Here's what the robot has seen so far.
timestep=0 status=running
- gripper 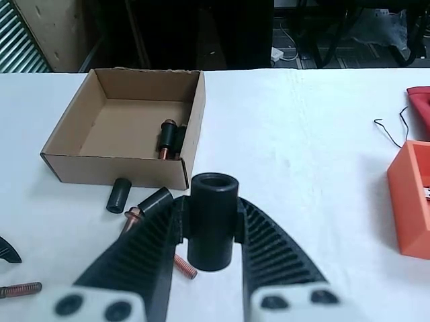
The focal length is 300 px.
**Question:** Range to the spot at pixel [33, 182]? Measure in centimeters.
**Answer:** About 34.7 cm.

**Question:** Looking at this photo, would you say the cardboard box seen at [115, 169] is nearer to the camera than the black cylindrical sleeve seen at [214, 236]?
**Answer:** No.

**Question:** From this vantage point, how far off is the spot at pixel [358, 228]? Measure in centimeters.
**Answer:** About 29.6 cm.

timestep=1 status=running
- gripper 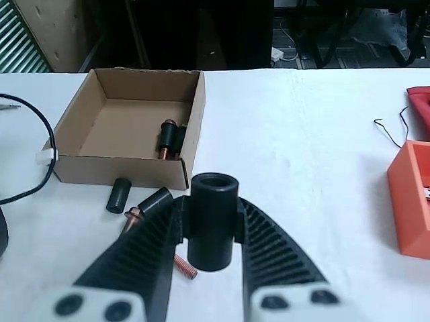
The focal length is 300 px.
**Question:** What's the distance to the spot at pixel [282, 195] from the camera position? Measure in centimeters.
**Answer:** About 32.4 cm.

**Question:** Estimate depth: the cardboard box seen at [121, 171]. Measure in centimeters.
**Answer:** About 31.9 cm.

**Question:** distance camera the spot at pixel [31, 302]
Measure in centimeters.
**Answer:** About 26.2 cm.

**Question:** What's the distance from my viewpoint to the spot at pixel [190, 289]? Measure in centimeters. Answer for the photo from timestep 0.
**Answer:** About 26.5 cm.

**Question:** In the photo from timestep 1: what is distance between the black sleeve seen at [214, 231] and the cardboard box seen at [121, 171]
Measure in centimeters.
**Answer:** About 21.3 cm.

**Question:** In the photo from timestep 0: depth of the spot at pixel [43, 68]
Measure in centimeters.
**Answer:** About 102.6 cm.

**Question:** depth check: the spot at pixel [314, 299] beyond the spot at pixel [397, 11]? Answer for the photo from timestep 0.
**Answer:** No.

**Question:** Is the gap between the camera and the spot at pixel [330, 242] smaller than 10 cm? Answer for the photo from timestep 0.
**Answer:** No.

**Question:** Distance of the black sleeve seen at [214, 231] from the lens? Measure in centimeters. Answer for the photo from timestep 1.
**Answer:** About 13.3 cm.

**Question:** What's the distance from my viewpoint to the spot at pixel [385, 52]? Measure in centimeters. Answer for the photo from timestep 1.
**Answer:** About 155.9 cm.

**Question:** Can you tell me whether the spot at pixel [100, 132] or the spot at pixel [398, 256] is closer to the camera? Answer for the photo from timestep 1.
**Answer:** The spot at pixel [398, 256].

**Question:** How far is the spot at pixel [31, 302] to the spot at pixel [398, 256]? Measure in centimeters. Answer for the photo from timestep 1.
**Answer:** About 32.9 cm.

